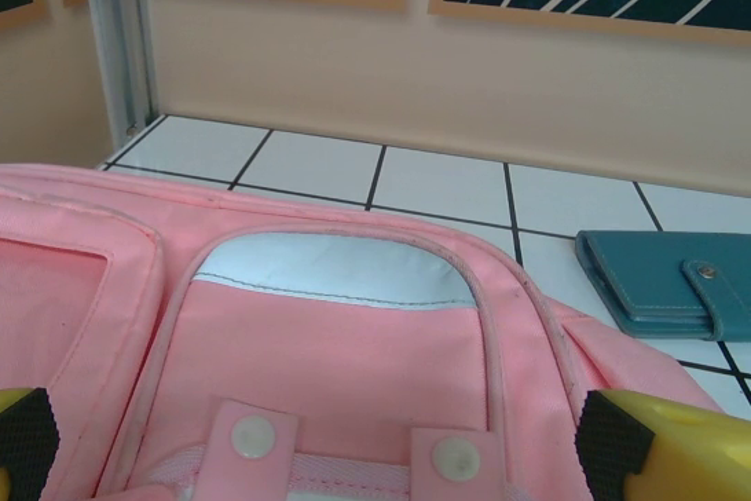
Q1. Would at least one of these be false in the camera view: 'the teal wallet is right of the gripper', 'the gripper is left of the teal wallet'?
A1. no

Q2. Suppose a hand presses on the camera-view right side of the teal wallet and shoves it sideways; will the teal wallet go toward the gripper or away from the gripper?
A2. toward the gripper

